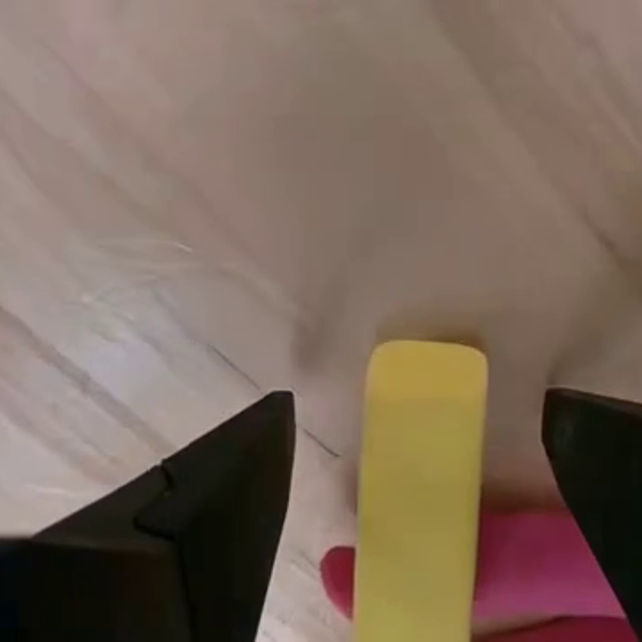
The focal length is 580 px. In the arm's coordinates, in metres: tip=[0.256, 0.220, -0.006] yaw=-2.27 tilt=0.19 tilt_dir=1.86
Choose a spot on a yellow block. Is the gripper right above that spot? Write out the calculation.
Yellow block: at (421, 482)
Going straight down, the gripper lands at: (427, 416)
Error right in the image ~ 0.000 m
Error up in the image ~ -0.003 m
Image right, in the arm's axes = (cos(yaw), sin(yaw)) = (cos(-2.27), sin(-2.27)) = (-0.644, -0.765)
Image up, in the arm's axes = (-sin(yaw), cos(yaw)) = (0.765, -0.644)
Move = error right * image right + error up * image up = 0.000 * (-0.644, -0.765) + (-0.003) * (0.765, -0.644) = (-0.002, 0.002) m
Goal = tip + move = (0.256, 0.220) + (-0.002, 0.002) = (0.254, 0.222) m
Length of the move = sqrt((-0.002)**2 + 0.002**2) = 0.003 m
Lined up (within 0.02 m)? 0.003 < 0.02, so yes
